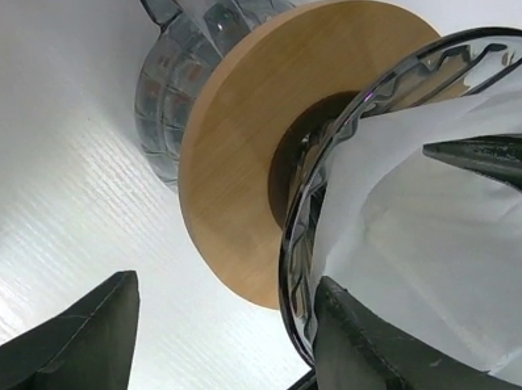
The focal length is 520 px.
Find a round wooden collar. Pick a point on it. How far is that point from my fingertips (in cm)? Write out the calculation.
Where the fingertips would meet: pixel (220, 290), depth ~ 14.9 cm
Round wooden collar: pixel (320, 51), depth ~ 16.6 cm
Forward = object depth - fingertip depth = 16.6 - 14.9 = 1.7 cm
Right of the fingertips ~ 3.2 cm
Down from the fingertips ~ -7.5 cm
Straight-line distance = sqrt(forward**2 + right**2 + down**2) = sqrt(1.7**2 + 3.2**2 + (-7.5)**2) = 8.3 cm
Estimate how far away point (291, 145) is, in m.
0.175
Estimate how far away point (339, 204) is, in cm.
12.5
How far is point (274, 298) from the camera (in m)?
0.202
